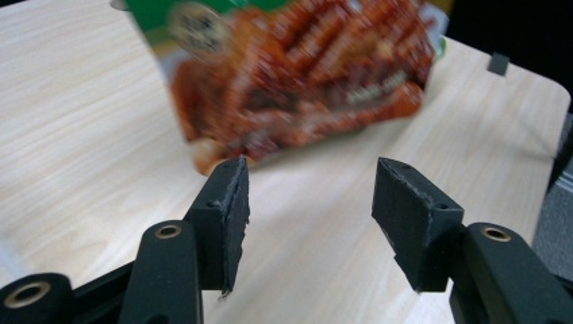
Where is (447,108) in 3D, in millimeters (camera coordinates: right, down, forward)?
(171, -57, 309)

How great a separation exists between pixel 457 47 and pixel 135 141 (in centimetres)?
40.2

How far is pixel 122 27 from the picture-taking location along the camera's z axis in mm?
356

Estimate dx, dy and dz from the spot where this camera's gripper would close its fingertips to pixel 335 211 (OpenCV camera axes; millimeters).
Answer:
(28, 30, 113)

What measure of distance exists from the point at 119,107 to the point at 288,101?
17.2 cm

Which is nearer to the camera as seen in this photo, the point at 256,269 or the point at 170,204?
the point at 256,269

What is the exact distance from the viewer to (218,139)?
0.688ft

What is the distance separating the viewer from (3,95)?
273 millimetres

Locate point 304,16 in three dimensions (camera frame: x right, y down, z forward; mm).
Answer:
(11, -90, 181)

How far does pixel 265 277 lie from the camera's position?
193mm

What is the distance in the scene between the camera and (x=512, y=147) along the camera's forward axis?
282 millimetres

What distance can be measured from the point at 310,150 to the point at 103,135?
0.593ft

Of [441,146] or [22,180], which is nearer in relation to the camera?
[22,180]

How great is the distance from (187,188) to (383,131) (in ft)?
0.606

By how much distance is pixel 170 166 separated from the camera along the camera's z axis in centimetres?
23.9

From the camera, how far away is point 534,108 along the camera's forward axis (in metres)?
0.320

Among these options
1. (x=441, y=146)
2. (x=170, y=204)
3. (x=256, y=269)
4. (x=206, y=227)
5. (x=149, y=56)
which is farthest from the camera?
(x=149, y=56)

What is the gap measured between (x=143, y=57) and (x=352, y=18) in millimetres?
240

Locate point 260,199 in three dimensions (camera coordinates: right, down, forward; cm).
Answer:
(-2.1, 2.9, 22.8)

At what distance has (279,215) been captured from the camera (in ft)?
0.725

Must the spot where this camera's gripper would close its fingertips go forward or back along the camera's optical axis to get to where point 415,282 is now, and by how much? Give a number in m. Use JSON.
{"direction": "back", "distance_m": 0.037}

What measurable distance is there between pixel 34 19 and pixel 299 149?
0.364 meters

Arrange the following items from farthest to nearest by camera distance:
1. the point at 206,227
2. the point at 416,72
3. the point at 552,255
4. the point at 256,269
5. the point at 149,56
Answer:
the point at 552,255
the point at 149,56
the point at 416,72
the point at 256,269
the point at 206,227

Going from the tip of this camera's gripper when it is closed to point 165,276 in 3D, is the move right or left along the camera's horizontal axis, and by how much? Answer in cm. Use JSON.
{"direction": "left", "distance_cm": 3.2}

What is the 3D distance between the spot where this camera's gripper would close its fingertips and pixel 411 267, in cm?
4.7

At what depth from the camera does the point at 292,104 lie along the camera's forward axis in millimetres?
213

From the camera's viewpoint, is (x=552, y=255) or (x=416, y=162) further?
(x=552, y=255)
